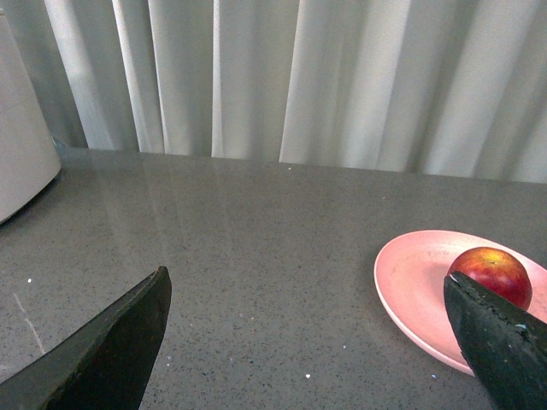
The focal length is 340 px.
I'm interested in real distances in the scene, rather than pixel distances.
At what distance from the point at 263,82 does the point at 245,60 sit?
5.6cm

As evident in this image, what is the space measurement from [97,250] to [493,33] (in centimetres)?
70.4

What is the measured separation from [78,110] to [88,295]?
21.22 inches

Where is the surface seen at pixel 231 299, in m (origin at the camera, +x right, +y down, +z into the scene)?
(-0.050, 0.108, 0.410)

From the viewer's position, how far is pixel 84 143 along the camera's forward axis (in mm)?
828

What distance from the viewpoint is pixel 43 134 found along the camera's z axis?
23.96 inches

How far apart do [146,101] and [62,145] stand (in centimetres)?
29.1

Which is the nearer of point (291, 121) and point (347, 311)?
point (347, 311)

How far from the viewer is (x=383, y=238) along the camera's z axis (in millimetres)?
513

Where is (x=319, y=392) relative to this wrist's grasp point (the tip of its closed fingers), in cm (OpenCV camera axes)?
(3.4, 14.7, 21.1)

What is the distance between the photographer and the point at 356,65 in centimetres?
62.5

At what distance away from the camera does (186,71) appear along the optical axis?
670 millimetres

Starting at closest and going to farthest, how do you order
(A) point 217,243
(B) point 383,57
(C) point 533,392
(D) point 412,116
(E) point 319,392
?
(C) point 533,392 → (E) point 319,392 → (A) point 217,243 → (B) point 383,57 → (D) point 412,116

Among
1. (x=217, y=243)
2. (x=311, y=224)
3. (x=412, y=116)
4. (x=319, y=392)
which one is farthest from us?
(x=412, y=116)

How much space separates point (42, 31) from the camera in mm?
687

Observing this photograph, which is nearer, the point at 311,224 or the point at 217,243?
the point at 217,243

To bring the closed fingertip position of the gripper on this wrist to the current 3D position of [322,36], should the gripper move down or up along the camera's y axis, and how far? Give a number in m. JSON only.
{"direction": "up", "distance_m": 0.326}

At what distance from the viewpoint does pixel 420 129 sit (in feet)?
2.200

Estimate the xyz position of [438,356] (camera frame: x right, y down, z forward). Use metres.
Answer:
(0.160, 0.141, 0.326)

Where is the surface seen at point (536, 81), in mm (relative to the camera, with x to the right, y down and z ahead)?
(463, -226, 594)

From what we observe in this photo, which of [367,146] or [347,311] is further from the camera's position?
[367,146]

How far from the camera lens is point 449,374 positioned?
329 mm

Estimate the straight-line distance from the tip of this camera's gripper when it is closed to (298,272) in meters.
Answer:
0.356

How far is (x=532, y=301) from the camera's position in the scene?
401 mm

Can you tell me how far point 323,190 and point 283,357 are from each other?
1.191ft

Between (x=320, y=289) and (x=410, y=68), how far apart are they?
432 mm

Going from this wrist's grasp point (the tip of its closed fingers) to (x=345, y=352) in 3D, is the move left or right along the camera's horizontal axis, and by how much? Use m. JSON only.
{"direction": "right", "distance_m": 0.066}
